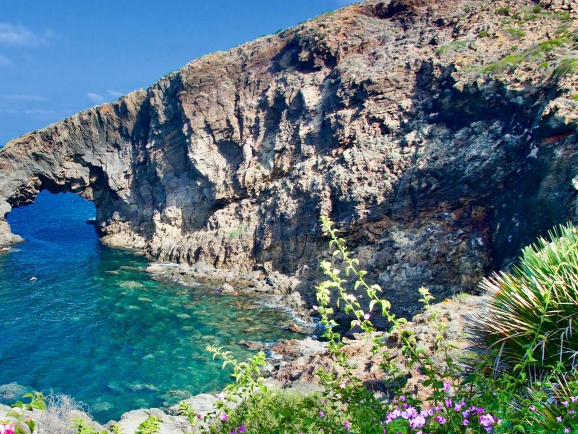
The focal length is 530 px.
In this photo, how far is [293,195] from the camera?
124ft

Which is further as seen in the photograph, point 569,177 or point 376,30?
point 376,30

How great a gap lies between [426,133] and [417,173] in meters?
3.02

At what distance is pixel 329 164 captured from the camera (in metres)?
36.4

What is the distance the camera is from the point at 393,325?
5.86 m

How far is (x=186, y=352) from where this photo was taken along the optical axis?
84.4 feet

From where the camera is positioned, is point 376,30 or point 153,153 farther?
point 153,153

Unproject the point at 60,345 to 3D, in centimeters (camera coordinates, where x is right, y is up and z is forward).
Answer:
(-1178, -660, 2617)

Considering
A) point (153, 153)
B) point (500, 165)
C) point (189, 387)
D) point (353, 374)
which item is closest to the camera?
point (353, 374)

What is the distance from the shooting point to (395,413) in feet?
16.6

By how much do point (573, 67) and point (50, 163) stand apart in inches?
1786

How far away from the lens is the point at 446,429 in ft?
15.5

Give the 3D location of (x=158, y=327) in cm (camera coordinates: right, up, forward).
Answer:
(-734, -622, 2914)

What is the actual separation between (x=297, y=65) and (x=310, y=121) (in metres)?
6.18

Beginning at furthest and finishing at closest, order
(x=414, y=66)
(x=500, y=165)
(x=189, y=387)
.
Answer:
(x=414, y=66) → (x=500, y=165) → (x=189, y=387)

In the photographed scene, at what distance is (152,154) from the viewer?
49727 mm

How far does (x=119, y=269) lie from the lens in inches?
1645

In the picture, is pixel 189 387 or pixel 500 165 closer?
pixel 189 387

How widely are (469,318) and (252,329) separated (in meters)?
21.1

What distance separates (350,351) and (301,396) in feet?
8.28

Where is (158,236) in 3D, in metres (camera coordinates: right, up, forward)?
(-11.89, -1.75, 47.17)

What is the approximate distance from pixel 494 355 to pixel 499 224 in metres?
20.5

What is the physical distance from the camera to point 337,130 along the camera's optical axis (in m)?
37.3
